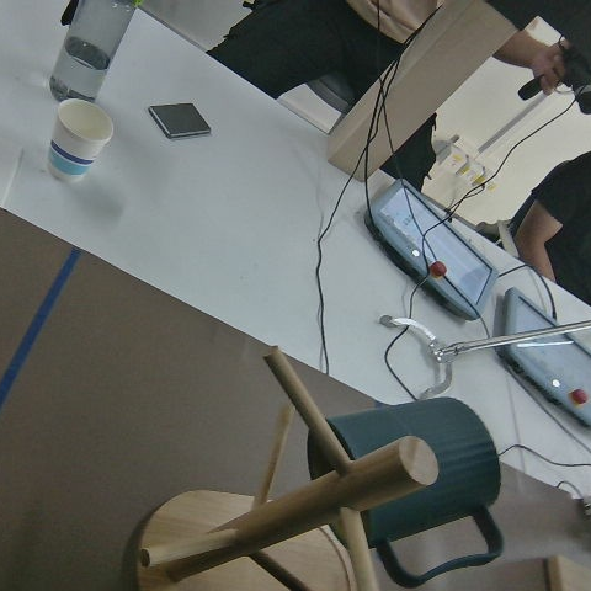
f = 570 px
Before I pick it up, is the paper cup wider than 10 centimeters? Yes or no?
Answer:
no
The paper cup, length end to end, in cm?
Answer:
10.8 centimeters end to end.
Which sits closer to the camera, the paper cup or the table edge stand tablets, in this frame?
Answer:
The paper cup is the nearer one.
Tell me the distance from the viewpoint to the bottle. In cm, please.
Answer:
Close to 78.4 centimeters.
